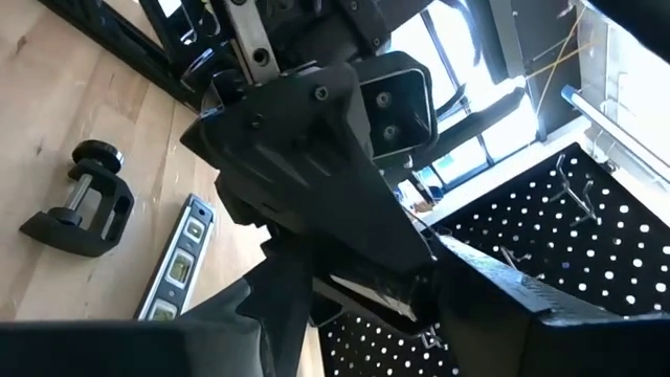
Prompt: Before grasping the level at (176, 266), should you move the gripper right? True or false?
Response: false

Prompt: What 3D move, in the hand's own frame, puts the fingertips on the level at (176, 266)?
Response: left: 18.1 cm, down: 14.1 cm, forward: 20.1 cm

